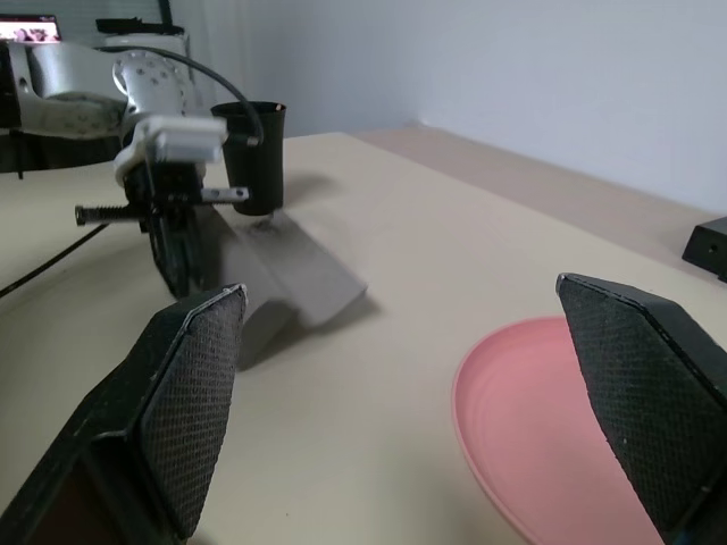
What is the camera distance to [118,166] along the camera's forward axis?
34.1cm

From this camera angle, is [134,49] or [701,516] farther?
[134,49]

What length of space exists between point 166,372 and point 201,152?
27.0 centimetres

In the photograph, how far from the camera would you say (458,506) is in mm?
218

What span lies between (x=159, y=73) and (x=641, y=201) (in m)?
0.612

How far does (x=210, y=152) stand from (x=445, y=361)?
218mm

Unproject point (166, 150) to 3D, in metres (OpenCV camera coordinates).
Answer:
(-0.126, -0.081, 0.294)

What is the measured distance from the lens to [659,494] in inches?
2.67

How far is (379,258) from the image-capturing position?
1.458 feet

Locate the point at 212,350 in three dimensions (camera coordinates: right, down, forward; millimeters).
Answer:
(-26, 14, 80)

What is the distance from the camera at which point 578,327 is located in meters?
0.092

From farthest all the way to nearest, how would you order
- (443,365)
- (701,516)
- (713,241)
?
(713,241) > (443,365) > (701,516)

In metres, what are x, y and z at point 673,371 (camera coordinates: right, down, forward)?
(0.047, 0.015, 0.065)

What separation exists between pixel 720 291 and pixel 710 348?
43.4 centimetres

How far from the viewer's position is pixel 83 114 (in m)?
0.333

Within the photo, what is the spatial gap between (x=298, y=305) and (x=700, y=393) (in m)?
0.271

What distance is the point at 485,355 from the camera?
303mm

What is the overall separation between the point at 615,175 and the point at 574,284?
63.0 cm

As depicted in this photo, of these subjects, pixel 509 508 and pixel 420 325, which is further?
pixel 420 325

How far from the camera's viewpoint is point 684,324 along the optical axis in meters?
0.069

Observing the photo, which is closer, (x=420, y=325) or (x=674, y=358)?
(x=674, y=358)

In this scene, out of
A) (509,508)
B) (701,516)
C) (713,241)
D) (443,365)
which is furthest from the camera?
(713,241)

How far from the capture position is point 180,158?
0.302 m
